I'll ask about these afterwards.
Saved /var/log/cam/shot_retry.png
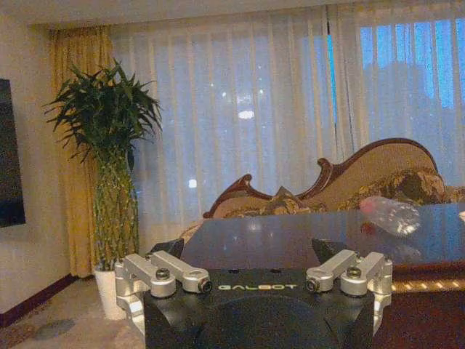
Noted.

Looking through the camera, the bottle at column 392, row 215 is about 1.8 ft away.
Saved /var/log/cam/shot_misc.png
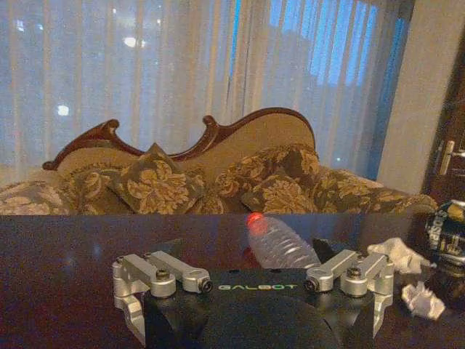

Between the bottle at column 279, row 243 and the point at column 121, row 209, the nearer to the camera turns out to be the bottle at column 279, row 243.
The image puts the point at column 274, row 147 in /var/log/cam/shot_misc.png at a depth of 5.8 ft.
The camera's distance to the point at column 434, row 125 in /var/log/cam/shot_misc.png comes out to 6.9 ft.
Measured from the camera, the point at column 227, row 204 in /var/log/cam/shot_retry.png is 6.9 ft away.
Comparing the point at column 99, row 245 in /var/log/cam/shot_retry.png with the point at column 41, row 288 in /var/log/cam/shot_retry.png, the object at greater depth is the point at column 41, row 288 in /var/log/cam/shot_retry.png.
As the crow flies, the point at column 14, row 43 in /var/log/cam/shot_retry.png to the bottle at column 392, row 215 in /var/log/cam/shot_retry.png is 9.4 ft.
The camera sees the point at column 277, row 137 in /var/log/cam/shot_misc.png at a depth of 6.3 ft.
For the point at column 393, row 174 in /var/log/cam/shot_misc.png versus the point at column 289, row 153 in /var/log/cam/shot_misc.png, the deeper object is the point at column 393, row 174 in /var/log/cam/shot_misc.png.
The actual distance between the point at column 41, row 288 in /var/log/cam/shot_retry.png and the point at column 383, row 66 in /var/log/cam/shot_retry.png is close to 11.9 ft.
